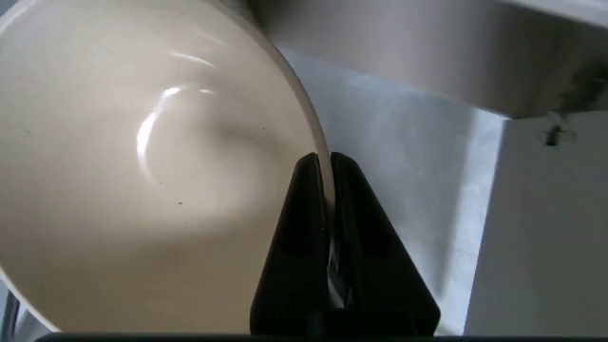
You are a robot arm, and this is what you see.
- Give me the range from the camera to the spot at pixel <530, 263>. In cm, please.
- Its depth is about 38.0 cm.
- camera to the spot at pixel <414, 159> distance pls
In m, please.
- It's about 0.619 m away.
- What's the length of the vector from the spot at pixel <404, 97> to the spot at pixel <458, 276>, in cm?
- approx 37.9 cm
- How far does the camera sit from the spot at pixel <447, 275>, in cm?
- About 63.4 cm.
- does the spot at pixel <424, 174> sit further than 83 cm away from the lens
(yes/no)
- No.
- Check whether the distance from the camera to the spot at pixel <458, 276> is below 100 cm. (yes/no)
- Yes.
